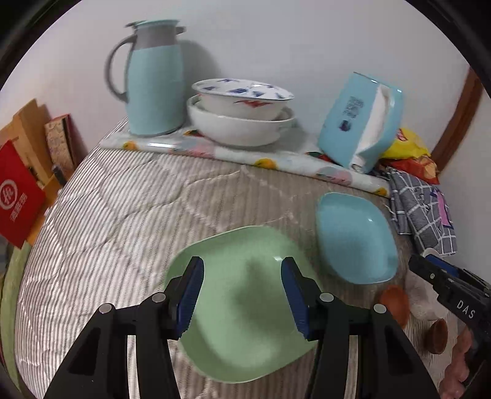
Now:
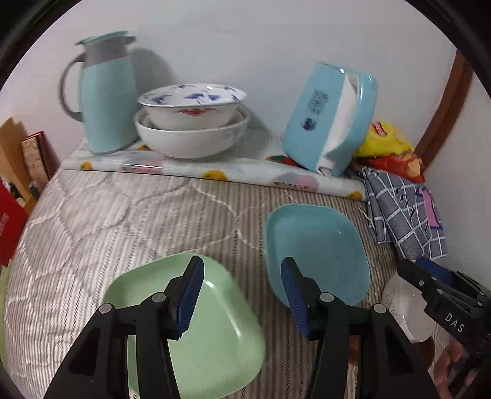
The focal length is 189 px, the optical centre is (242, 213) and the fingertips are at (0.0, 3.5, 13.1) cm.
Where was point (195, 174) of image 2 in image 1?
[248, 160]
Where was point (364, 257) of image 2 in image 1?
[392, 243]
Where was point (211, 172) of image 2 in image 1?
[263, 160]
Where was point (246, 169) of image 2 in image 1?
[293, 160]
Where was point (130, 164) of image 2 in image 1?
[181, 146]
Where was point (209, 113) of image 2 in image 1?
[266, 106]
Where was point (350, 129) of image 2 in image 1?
[381, 133]
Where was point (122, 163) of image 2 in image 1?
[172, 145]
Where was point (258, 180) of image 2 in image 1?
[303, 171]
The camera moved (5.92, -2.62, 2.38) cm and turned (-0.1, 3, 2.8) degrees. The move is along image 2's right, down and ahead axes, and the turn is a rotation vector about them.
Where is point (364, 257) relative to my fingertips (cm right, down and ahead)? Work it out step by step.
Match in image 1: (392, 243)
Lens distortion: too large to triangulate
Estimated depth ~ 21.1 cm
Right of the camera ~ 16.4 cm
Down from the camera ~ 5.9 cm
From the fingertips = (right, down, depth) - fingertips = (16.4, 5.9, 21.1) - (0.0, 3.5, 13.1) = (16.4, 2.4, 8.0) cm
Is that point where the fingertips would close? no
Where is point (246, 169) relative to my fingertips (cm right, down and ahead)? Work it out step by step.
Match in image 1: (293, 160)
Lens distortion: too large to triangulate
Estimated depth ~ 27.8 cm
Right of the camera = (x - centre x) * depth / focal length = (246 - 242) * 27.8 / 189 = 0.6 cm
Down from the camera = (y - centre y) * depth / focal length = (169 - 213) * 27.8 / 189 = -6.5 cm
From the fingertips = (right, down, depth) - fingertips = (0.6, -6.5, 27.8) - (0.0, 3.5, 13.1) = (0.6, -10.0, 14.7) cm
Is that point where the fingertips would close? no
